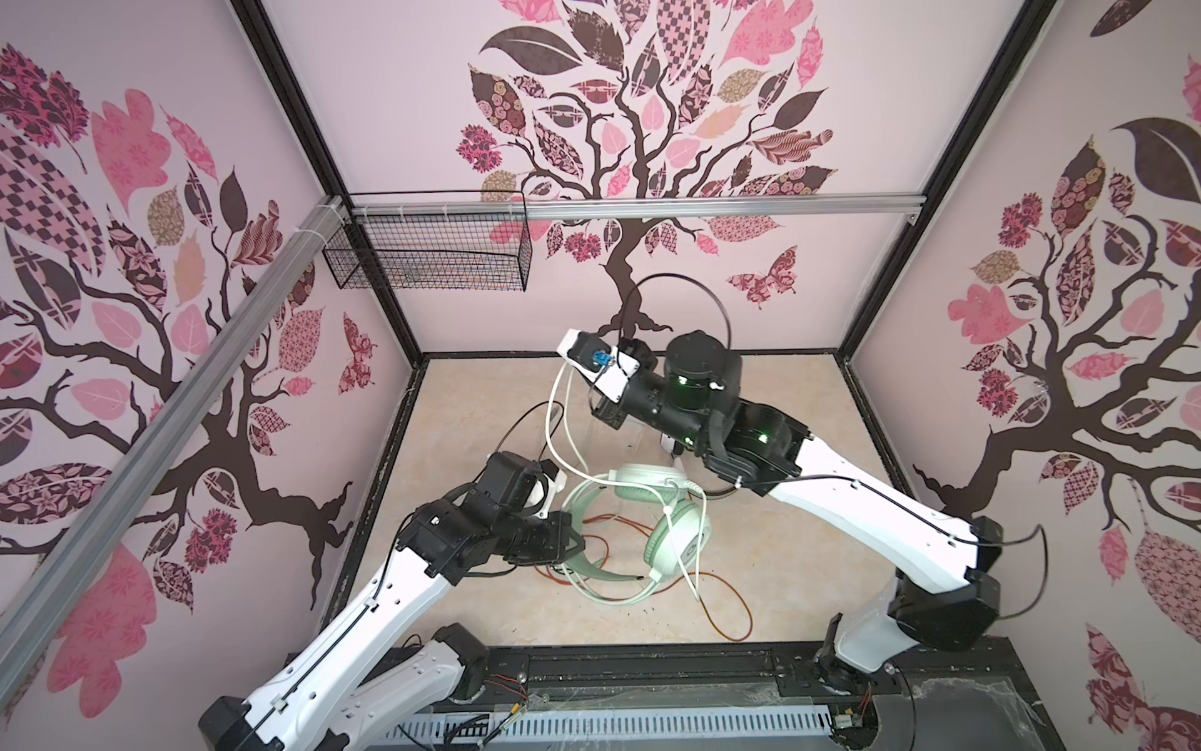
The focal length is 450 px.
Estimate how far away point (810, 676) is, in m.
0.75
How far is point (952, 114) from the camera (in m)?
0.84
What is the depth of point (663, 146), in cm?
86.7
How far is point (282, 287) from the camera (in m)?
0.72
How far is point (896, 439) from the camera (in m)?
1.10
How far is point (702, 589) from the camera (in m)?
0.85
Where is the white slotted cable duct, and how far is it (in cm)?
(609, 724), 71.8 cm
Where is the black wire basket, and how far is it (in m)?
(422, 241), 0.962 m
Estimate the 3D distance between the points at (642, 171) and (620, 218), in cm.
11.3
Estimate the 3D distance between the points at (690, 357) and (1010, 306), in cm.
70.4
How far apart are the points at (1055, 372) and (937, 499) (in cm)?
36.8
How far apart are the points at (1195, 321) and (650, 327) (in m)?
0.91
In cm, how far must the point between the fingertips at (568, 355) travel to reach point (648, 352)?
10.9
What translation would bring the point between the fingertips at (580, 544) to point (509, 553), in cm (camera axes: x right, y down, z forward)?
-8.3, -3.0, -12.6
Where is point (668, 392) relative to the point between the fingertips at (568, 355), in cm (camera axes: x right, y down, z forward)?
11.1, 4.8, -13.4
